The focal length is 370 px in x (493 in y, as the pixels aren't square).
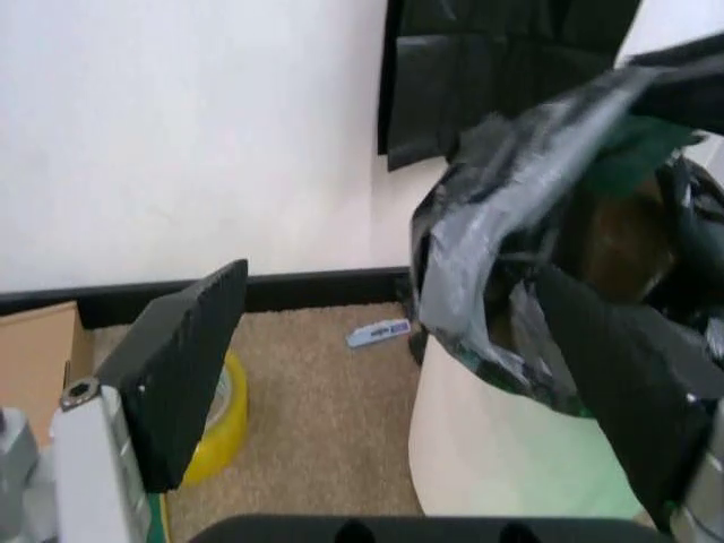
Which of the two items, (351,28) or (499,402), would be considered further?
(351,28)

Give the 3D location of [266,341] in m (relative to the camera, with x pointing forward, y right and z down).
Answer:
(0.528, -0.136, 0.072)

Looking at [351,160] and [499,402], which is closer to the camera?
[499,402]

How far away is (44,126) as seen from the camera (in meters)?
0.38

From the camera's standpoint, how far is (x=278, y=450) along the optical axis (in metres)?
0.44

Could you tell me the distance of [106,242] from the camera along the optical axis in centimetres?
45.1

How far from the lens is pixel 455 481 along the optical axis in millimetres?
346

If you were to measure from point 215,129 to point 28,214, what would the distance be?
22.4cm

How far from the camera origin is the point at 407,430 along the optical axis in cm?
48.1

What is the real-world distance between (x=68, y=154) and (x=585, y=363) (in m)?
0.49

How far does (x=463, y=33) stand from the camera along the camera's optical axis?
41.4cm

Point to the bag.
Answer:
(532, 204)

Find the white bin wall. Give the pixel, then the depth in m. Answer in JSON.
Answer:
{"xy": [498, 453], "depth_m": 0.291}

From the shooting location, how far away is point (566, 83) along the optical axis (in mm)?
470

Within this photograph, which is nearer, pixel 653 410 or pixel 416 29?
pixel 653 410

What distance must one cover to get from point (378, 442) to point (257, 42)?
378mm

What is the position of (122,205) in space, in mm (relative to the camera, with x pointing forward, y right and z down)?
(435, -286, -62)

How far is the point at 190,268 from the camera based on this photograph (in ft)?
1.64

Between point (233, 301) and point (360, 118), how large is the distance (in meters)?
0.38
